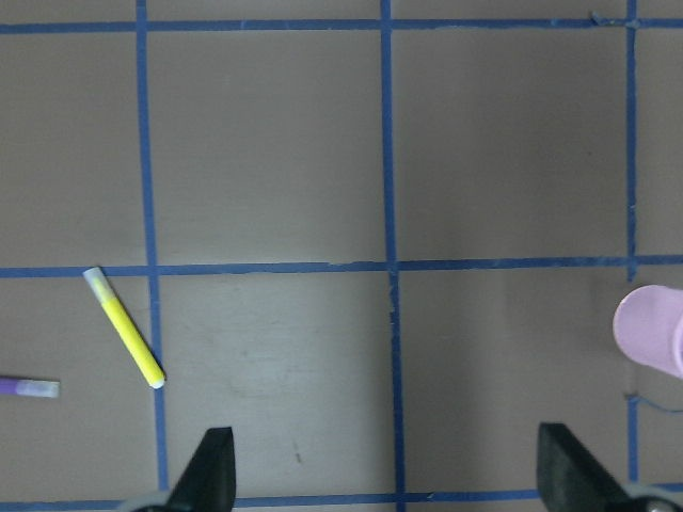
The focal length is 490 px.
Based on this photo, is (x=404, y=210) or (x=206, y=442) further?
(x=404, y=210)

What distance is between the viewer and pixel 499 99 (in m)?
0.494

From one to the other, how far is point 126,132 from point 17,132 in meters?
0.108

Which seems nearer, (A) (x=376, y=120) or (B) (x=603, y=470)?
(B) (x=603, y=470)

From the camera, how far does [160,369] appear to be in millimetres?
498

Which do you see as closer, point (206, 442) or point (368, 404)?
point (206, 442)

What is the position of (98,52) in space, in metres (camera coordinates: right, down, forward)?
(-0.242, -0.203, 0.487)

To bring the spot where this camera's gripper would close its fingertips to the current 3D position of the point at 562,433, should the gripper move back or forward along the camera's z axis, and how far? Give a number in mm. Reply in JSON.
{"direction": "back", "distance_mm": 25}

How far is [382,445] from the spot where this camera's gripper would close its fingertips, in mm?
371

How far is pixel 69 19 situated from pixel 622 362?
652mm

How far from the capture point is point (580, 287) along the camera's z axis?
50.2cm

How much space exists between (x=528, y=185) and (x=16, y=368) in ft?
1.800

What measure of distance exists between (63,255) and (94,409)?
15.8 centimetres

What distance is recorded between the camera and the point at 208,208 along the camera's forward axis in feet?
1.622

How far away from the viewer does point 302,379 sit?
50.2cm

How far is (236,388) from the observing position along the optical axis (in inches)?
19.76

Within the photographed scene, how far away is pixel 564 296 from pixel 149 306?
41.8 cm

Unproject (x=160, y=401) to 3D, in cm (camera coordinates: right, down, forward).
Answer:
(-18.6, 14.6, 50.1)

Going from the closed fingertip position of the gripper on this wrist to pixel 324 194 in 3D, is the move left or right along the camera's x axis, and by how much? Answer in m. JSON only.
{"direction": "left", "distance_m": 0.032}

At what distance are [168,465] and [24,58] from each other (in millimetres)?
432

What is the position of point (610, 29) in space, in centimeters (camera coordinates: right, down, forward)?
(26.7, -22.9, 49.3)

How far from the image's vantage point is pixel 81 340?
19.60 inches

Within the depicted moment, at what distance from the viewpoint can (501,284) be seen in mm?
501

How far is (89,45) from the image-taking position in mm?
487

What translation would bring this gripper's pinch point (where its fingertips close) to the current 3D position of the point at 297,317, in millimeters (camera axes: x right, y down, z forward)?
(-60, 3, 339)
